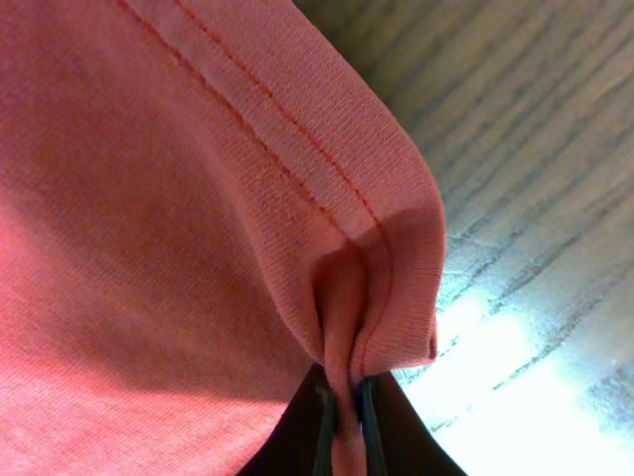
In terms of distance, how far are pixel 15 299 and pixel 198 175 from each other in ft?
0.16

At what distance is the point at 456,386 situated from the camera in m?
0.10

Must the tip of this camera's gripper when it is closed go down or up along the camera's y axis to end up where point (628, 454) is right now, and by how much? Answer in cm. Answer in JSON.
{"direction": "down", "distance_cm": 2.2}

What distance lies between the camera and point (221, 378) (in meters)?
0.10

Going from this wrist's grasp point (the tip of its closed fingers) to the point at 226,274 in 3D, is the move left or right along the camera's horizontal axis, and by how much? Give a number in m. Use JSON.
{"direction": "left", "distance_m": 0.025}

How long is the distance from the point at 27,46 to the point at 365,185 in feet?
0.21

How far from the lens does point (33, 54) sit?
79 mm

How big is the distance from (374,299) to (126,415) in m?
0.07

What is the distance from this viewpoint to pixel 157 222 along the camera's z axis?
0.293 ft

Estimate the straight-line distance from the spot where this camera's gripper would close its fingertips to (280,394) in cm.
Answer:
1.5

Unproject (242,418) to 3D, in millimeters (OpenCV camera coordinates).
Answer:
(-18, 43, 103)

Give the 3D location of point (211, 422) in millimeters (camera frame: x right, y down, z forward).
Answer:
(-25, 44, 104)

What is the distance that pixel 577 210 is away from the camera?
85mm

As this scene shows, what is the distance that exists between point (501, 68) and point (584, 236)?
40mm

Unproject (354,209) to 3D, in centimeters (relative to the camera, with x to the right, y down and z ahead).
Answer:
(0.8, -0.6, 8.7)

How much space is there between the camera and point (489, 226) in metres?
0.09

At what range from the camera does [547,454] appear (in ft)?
0.35

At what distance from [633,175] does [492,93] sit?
0.04m

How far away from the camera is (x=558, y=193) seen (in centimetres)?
8.4

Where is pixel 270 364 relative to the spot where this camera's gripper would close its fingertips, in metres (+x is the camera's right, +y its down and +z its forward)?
(-0.017, -0.006, 0.003)

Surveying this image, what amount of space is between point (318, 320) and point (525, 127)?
0.188ft

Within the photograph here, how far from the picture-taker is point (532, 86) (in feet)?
0.26
